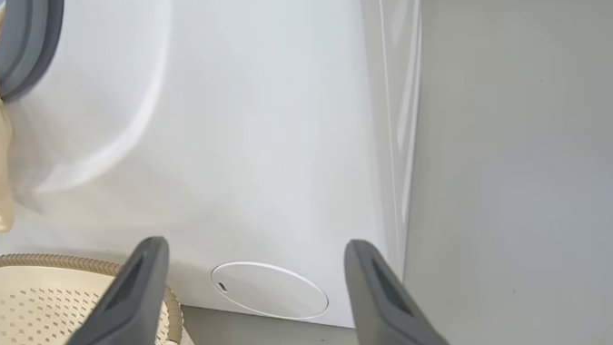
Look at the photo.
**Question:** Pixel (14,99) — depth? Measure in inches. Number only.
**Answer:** 11.3

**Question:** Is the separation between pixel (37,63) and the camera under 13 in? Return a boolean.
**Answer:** true

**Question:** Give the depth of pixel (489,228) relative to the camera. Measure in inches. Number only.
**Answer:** 19.3

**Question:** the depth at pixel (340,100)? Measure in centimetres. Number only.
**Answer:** 22.1

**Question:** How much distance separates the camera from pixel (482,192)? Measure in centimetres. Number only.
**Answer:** 52.0

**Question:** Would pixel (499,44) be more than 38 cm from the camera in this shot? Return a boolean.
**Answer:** true

